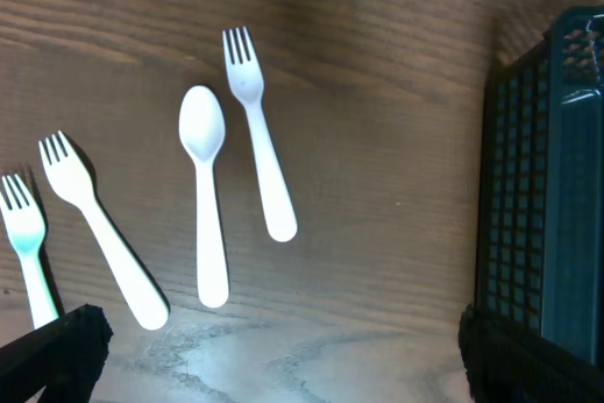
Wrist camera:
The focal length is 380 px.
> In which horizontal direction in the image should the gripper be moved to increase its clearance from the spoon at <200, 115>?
Right.
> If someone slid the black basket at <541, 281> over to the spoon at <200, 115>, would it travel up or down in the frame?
Up.
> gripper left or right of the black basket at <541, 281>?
Left.
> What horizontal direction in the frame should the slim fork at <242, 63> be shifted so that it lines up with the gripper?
Right.
